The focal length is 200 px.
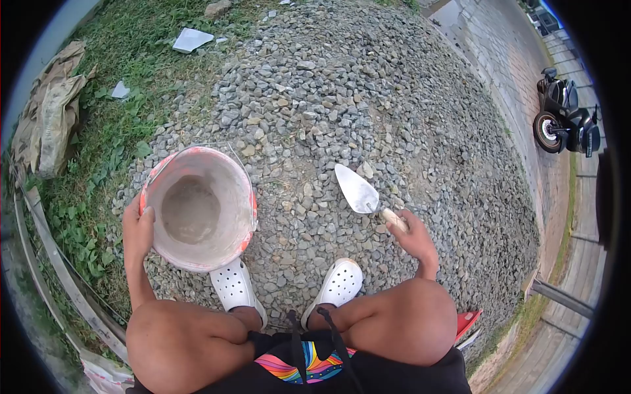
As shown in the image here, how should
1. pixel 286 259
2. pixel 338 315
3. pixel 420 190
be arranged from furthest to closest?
1. pixel 420 190
2. pixel 286 259
3. pixel 338 315

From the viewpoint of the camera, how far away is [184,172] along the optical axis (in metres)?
0.423

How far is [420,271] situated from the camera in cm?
35.3

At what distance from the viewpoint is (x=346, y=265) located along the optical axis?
0.542 metres

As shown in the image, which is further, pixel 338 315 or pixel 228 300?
pixel 228 300

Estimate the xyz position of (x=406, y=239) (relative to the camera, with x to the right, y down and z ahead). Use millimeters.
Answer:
(212, 84, 376)

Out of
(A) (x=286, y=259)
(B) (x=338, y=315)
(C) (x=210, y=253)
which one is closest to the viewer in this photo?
(B) (x=338, y=315)

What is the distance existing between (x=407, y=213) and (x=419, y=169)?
0.973 feet

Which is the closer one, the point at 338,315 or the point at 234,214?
the point at 338,315

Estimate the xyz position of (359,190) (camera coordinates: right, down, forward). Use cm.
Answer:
(14.8, -2.2, 52.5)

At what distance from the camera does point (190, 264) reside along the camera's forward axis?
12.71 inches

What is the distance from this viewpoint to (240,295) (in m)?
0.467

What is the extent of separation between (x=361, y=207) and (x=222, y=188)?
35.7 cm

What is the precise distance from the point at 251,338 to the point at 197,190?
1.296 feet

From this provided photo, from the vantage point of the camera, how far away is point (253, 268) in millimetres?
557

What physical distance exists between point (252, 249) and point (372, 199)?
0.361m

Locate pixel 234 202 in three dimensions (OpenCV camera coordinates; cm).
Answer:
(-17.0, 0.7, 47.2)

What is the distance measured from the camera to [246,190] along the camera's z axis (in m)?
0.438

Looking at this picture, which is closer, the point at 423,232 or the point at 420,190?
the point at 423,232

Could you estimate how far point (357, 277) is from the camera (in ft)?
1.775

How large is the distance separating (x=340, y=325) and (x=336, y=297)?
23.7 centimetres

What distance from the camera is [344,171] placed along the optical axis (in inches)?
21.38

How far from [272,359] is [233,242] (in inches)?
11.45
